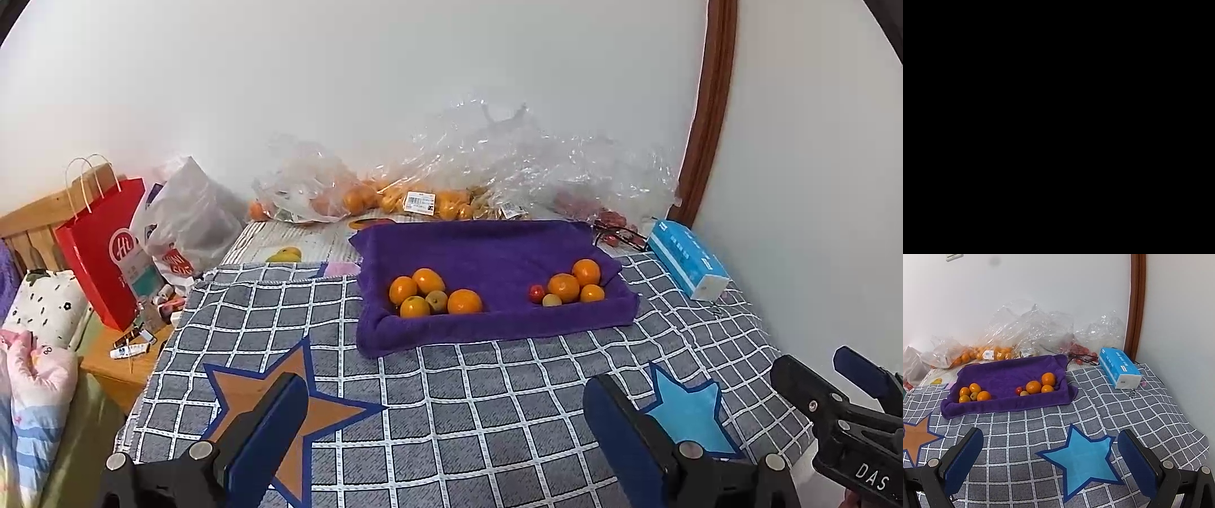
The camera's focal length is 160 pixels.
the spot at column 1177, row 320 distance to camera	41 centimetres
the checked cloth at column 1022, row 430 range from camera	34 centimetres
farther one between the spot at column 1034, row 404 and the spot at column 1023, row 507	the spot at column 1034, row 404
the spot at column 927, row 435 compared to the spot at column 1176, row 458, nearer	the spot at column 1176, row 458
